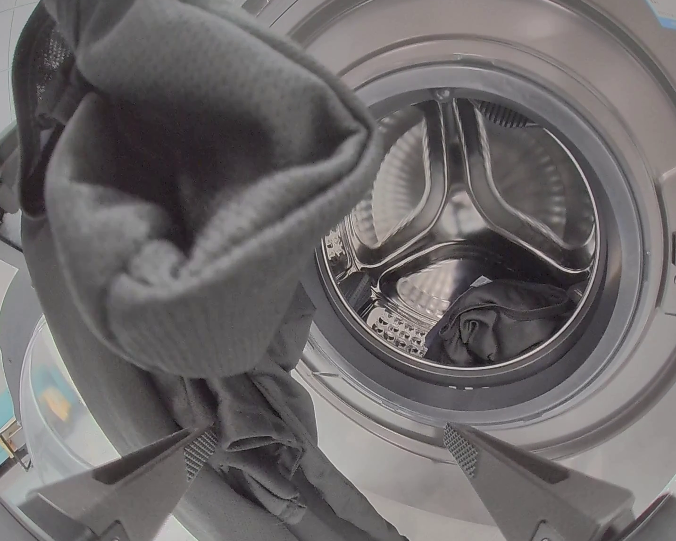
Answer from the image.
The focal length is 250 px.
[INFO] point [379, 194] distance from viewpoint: 497 millimeters
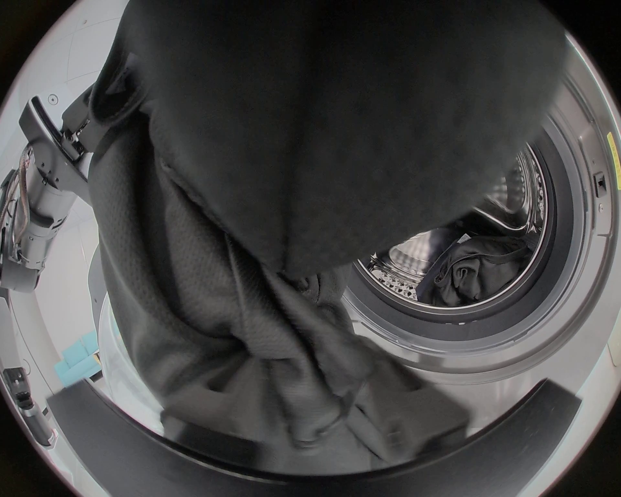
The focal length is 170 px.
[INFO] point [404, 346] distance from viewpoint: 206 millimeters
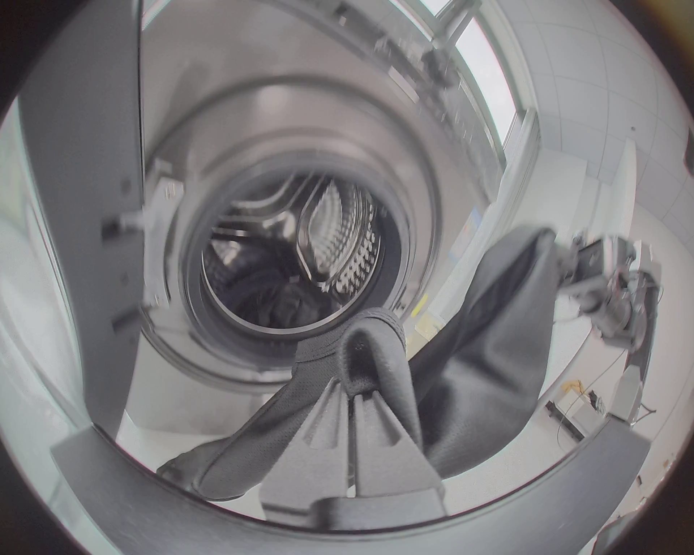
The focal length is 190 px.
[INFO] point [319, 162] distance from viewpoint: 164 millimeters
